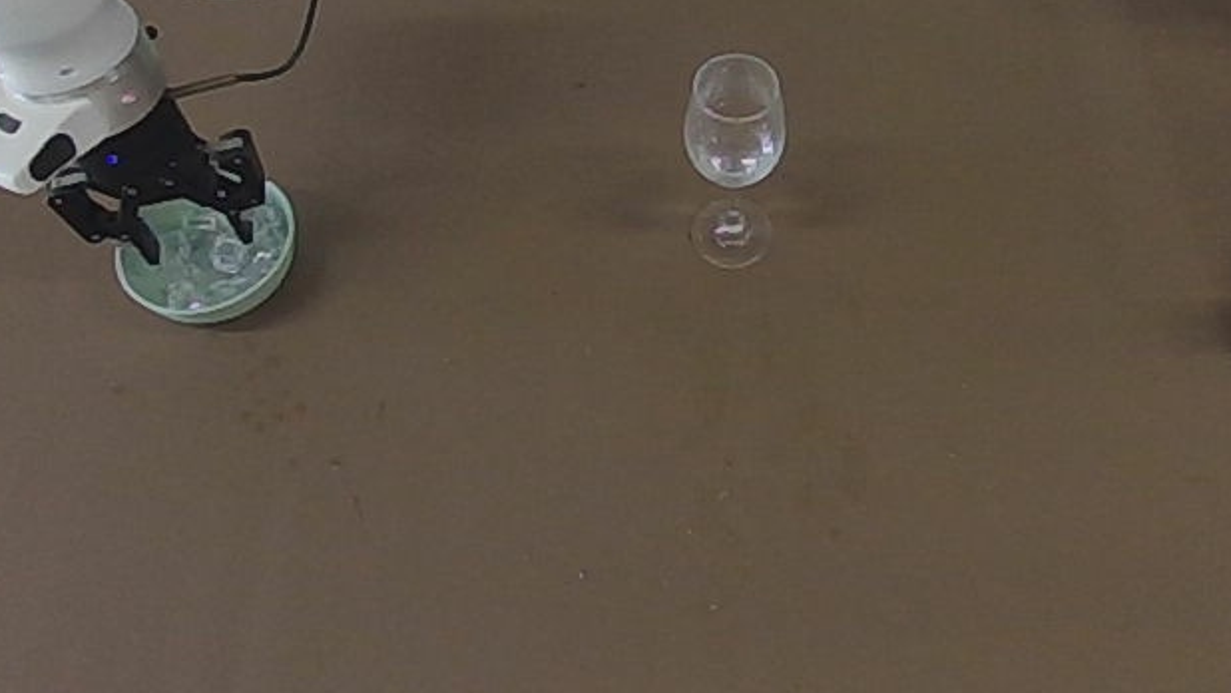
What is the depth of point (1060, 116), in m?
1.116
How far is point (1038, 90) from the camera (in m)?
1.137
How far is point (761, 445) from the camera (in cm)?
92.7
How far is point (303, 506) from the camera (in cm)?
89.3
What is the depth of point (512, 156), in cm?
108.0
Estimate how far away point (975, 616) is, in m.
0.858
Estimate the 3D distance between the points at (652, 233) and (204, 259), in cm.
36.1
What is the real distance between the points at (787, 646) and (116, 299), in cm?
58.8
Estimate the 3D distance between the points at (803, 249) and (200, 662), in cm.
53.6
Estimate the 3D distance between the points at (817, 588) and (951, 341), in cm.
22.9
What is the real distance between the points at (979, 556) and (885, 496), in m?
0.078
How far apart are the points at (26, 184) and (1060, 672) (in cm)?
74.3
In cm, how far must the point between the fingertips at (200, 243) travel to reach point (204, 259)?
4.1
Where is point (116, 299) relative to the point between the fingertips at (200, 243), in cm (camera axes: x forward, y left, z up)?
2.3, 7.7, -4.6
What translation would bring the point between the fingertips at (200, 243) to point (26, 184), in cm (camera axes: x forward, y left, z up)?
-19.8, 1.9, 4.9
